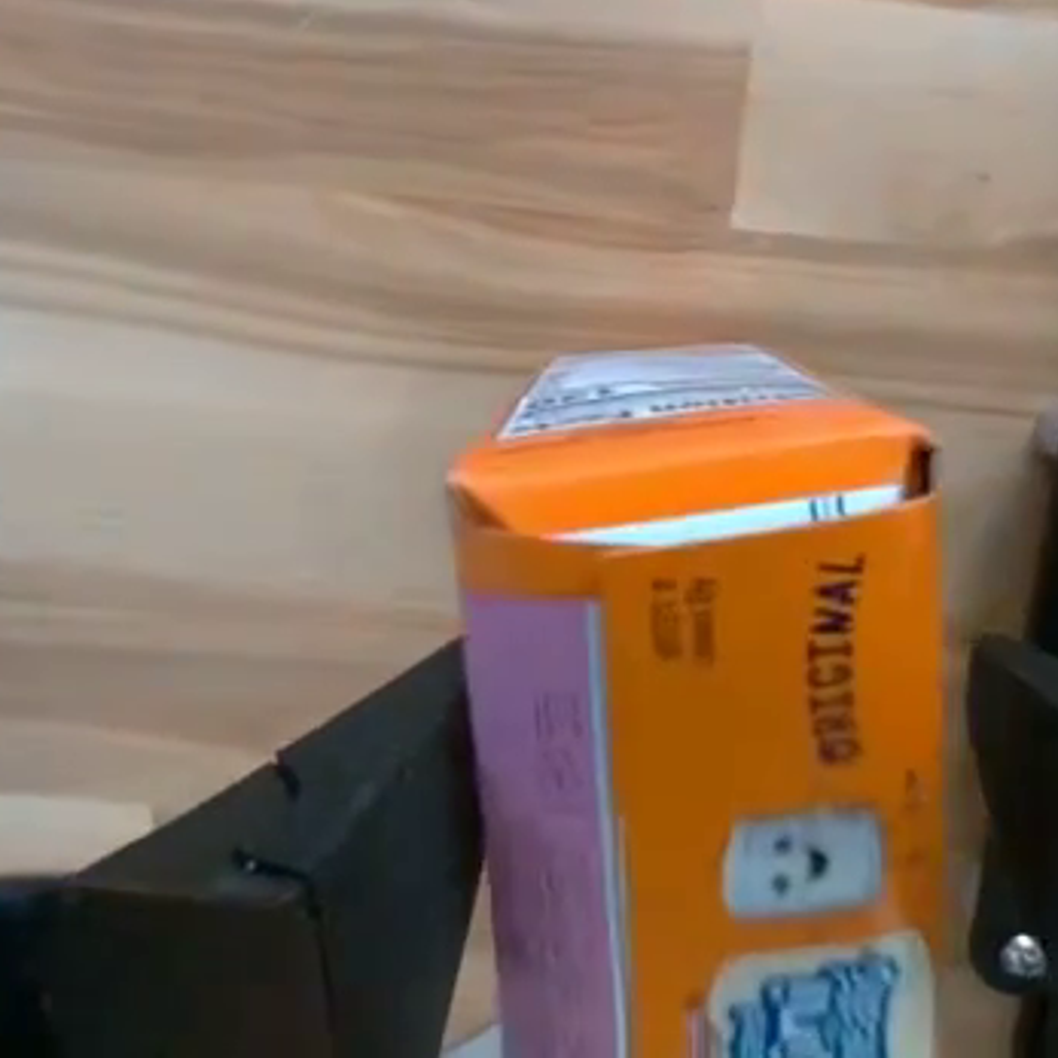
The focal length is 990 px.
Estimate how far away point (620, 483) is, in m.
0.08
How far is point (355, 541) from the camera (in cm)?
20.8
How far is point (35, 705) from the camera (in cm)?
21.2
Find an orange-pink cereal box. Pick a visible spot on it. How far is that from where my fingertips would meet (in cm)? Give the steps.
Where the fingertips would meet: at (753, 679), depth ≈ 10.9 cm
Orange-pink cereal box: at (705, 727), depth ≈ 7.8 cm
Ahead = object depth − fingertip depth = 7.8 − 10.9 = -3.1 cm
Right of the fingertips ≈ -0.7 cm
Down from the fingertips ≈ -0.2 cm
Distance = √(ahead² + right² + down²) = √((-3.1)² + (-0.7)² + (-0.2)²) = 3.2 cm
